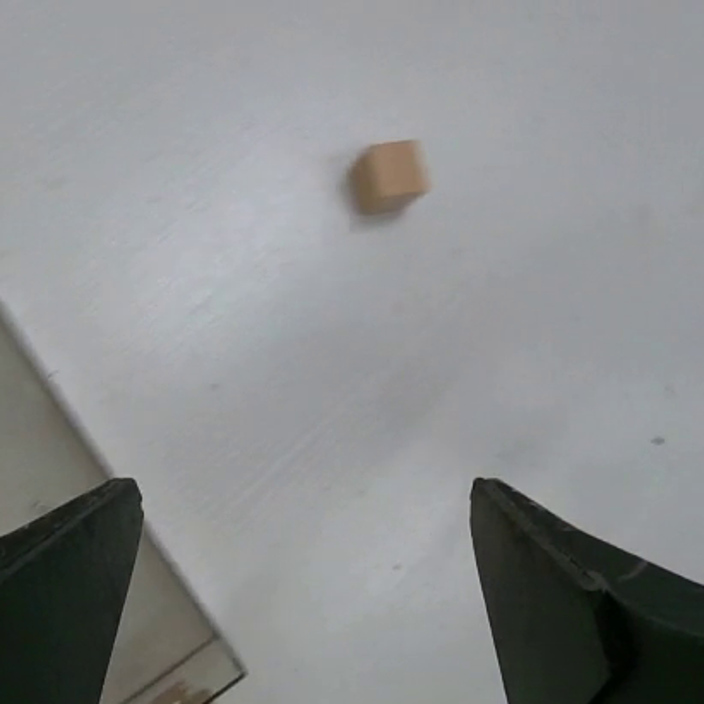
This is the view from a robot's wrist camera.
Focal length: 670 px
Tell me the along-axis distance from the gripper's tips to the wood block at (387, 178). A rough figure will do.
25 cm

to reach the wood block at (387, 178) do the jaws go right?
Yes

